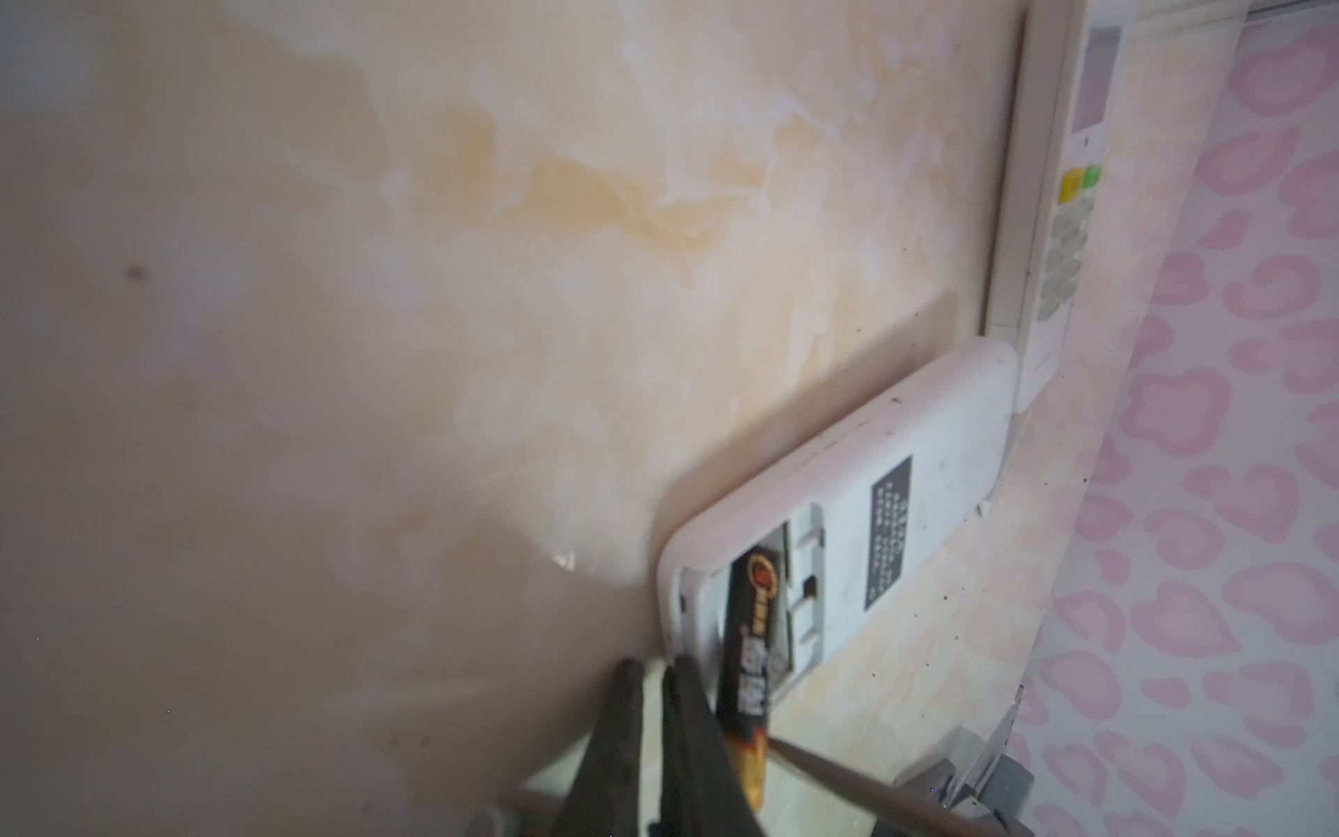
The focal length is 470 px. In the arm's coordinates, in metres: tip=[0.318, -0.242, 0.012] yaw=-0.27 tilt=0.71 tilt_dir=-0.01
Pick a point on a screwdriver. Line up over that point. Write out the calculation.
Screwdriver: pixel (834, 771)
Going straight down, the gripper lands at: (633, 673)
Gap right in the picture ≈ 0.015 m
Gap up in the picture ≈ -0.002 m
Picture right, in the arm's axes = (cos(yaw), sin(yaw)) = (cos(-0.27), sin(-0.27)) = (0.964, -0.267)
Picture up, in the arm's axes = (-sin(yaw), cos(yaw)) = (0.267, 0.964)
Move = gap right × picture right + gap up × picture up = 0.015 × (0.964, -0.267) + (-0.002) × (0.267, 0.964) = (0.014, -0.006) m
Goal = tip + move = (0.318, -0.242) + (0.014, -0.006) = (0.332, -0.248) m
Length of the move = √(0.014² + (-0.006)²) = 0.015 m
Lined up already (within 0.02 m)? 0.015 < 0.02, so yes
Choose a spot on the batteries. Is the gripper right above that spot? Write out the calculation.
Batteries: pixel (747, 653)
Going straight down, the gripper lands at: (633, 673)
Gap right in the picture ≈ 0.013 m
Gap up in the picture ≈ 0.011 m
Picture right, in the arm's axes = (cos(yaw), sin(yaw)) = (cos(-0.27), sin(-0.27)) = (0.964, -0.267)
Picture up, in the arm's axes = (-sin(yaw), cos(yaw)) = (0.267, 0.964)
Move = gap right × picture right + gap up × picture up = 0.013 × (0.964, -0.267) + 0.011 × (0.267, 0.964) = (0.015, 0.007) m
Goal = tip + move = (0.318, -0.242) + (0.015, 0.007) = (0.333, -0.235) m
Length of the move = √(0.015² + 0.007²) = 0.017 m
Lined up (within 0.02 m)? 0.017 < 0.02, so yes
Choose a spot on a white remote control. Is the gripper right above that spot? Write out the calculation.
White remote control: pixel (905, 434)
Going straight down, the gripper lands at: (633, 673)
Gap right in the picture ≈ 0.069 m
Gap up in the picture ≈ 0.040 m
Picture right, in the arm's axes = (cos(yaw), sin(yaw)) = (cos(-0.27), sin(-0.27)) = (0.964, -0.267)
Picture up, in the arm's axes = (-sin(yaw), cos(yaw)) = (0.267, 0.964)
Move = gap right × picture right + gap up × picture up = 0.069 × (0.964, -0.267) + 0.040 × (0.267, 0.964) = (0.077, 0.020) m
Goal = tip + move = (0.318, -0.242) + (0.077, 0.020) = (0.395, -0.222) m
Length of the move = √(0.077² + 0.020²) = 0.080 m
Lined up (within 0.02 m)? 0.080 ≥ 0.02, so no
